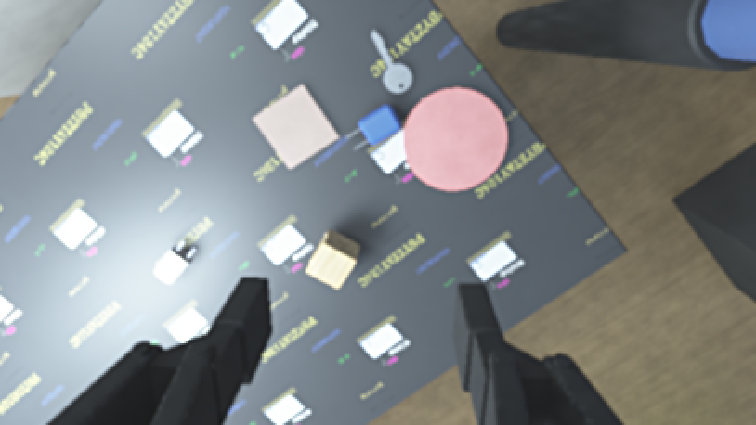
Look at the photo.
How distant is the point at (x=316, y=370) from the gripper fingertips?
406 millimetres
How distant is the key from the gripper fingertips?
291 millimetres
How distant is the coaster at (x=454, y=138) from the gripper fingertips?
291 millimetres
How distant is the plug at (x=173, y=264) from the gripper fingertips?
374 millimetres
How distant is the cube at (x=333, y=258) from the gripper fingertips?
281 millimetres
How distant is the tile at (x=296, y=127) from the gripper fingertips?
299 millimetres
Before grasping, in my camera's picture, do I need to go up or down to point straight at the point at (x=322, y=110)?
up
